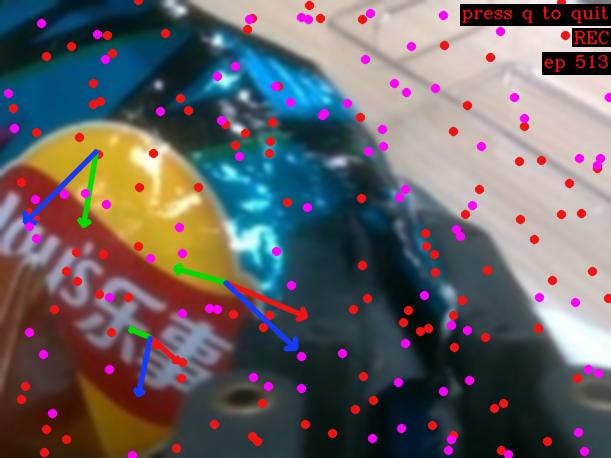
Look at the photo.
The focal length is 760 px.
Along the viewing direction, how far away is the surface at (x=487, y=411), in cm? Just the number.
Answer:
7.9
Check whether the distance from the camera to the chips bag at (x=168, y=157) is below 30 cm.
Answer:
yep
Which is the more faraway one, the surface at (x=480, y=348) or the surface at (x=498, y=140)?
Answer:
surface at (x=498, y=140)
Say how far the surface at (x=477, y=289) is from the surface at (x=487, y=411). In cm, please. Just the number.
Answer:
1.5
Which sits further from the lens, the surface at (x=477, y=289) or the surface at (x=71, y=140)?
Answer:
surface at (x=71, y=140)
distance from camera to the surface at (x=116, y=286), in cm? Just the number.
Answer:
10.6
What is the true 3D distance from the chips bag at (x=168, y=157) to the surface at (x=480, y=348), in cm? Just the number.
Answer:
5.3
